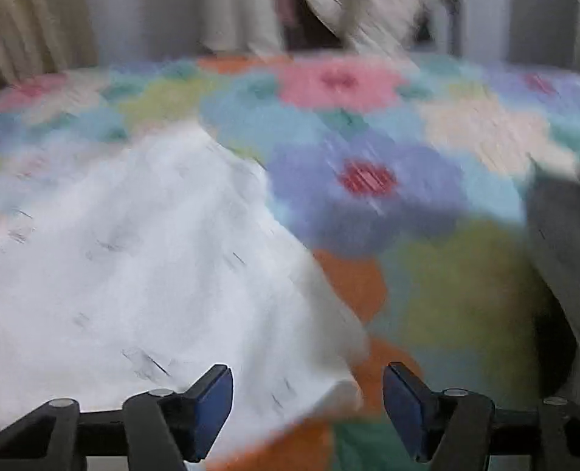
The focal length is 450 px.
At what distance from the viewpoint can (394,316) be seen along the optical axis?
0.23m

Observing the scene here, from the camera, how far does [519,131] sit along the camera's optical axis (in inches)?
15.05

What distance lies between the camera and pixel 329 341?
0.22 metres

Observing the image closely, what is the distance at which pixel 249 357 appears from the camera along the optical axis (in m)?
0.21

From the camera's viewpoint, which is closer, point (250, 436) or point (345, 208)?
point (250, 436)

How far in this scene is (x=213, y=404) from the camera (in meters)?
0.11

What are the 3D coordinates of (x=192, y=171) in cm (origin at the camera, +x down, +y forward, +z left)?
(-4.8, 33.0, 7.2)

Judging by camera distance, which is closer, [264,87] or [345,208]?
[345,208]

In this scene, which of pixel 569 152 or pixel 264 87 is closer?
pixel 569 152

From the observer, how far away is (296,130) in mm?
403

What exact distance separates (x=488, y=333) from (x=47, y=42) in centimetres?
120.8

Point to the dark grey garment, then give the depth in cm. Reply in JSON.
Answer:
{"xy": [573, 238], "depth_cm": 17.6}

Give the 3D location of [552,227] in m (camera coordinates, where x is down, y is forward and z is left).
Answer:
(-0.006, 0.194, -0.126)

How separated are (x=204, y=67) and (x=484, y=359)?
54.0 cm

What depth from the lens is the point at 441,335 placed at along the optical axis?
0.22 m

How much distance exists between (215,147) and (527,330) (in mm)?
267

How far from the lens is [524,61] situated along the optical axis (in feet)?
3.29

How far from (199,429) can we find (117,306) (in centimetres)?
15.8
